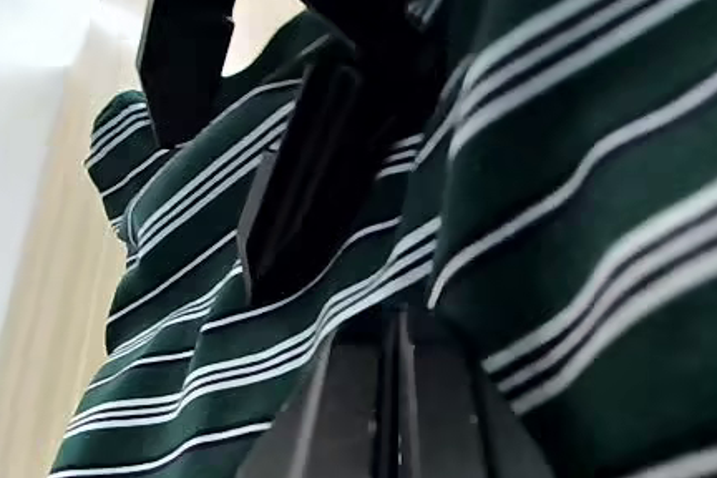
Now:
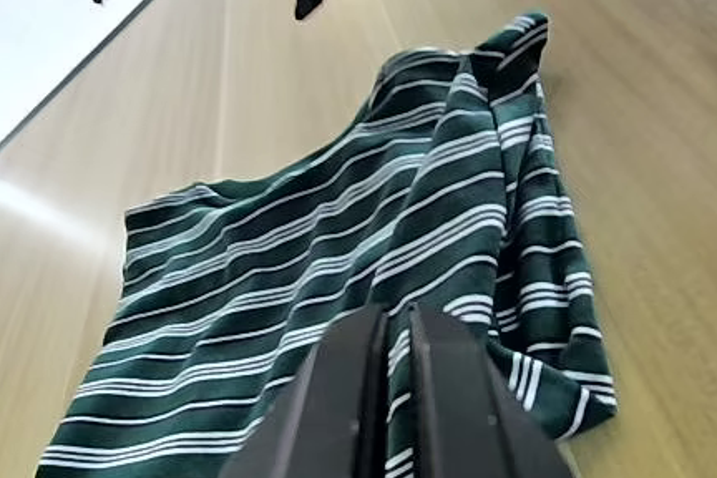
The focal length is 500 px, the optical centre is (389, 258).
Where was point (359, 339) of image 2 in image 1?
on the gripper
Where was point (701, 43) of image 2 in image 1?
out of view
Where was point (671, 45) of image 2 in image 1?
out of view
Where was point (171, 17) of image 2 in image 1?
out of view
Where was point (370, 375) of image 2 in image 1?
on the gripper
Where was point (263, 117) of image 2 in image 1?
out of view
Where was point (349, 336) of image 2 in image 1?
on the gripper
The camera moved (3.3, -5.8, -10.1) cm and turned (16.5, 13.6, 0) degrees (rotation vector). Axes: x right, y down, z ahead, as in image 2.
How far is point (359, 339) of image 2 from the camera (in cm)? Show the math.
Same point in image 1: it moves with the camera, so can't triangulate
Estimated depth: about 8.0 cm
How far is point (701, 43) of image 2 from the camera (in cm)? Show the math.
Same point in image 1: out of view, so can't triangulate
Estimated depth: about 21.4 cm
